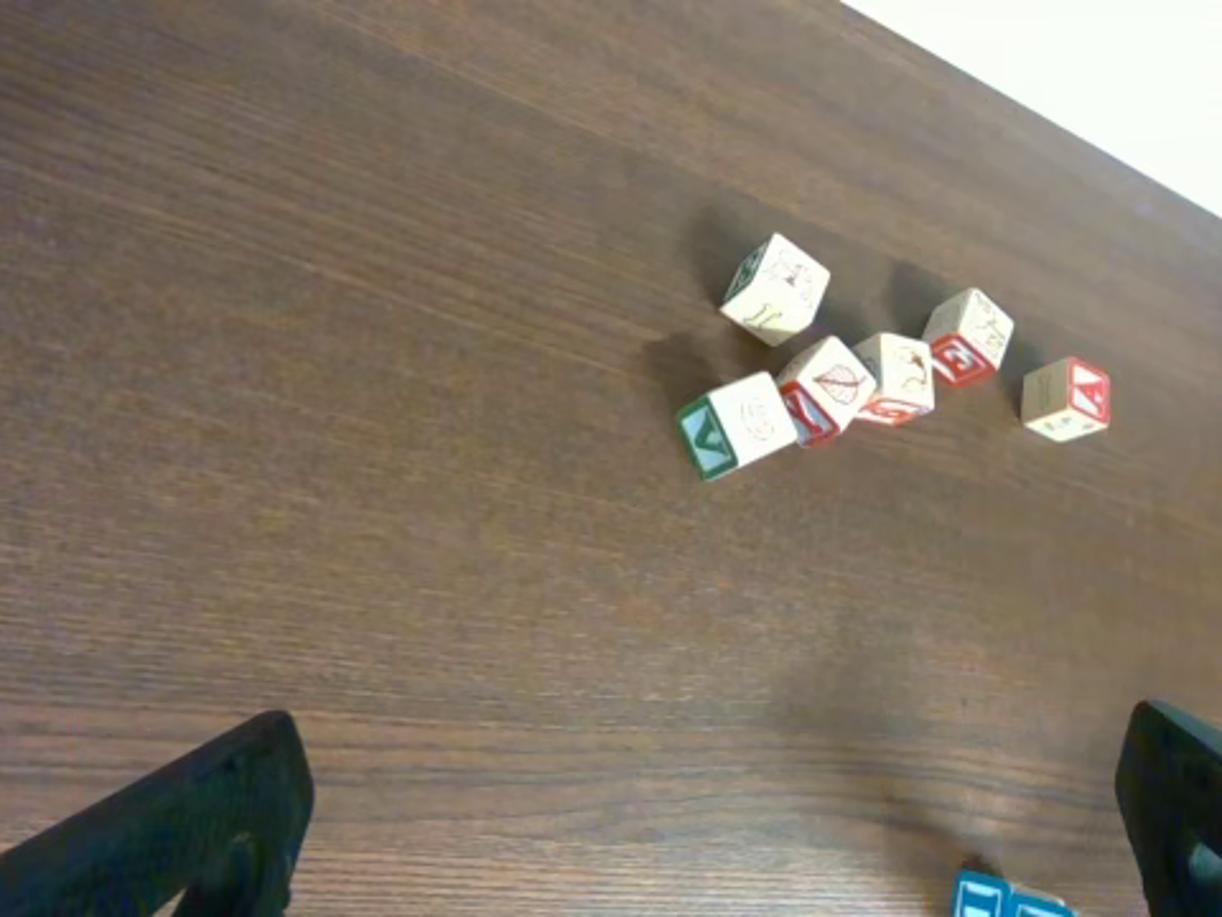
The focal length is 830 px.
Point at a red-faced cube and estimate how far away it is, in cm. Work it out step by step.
Location: (968, 327)
Edges: (936, 308), (996, 367)
Span in pixels = sqrt((996 - 936)**2 + (367 - 308)**2) = 84 px
Physical span ~ 4.2 cm
Distance = focal length * physical span / span in pixels = 830 * 4.2 / 84 = 41.5 cm
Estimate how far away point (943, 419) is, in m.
0.409
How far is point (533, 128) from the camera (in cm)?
33.9
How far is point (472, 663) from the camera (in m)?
0.275
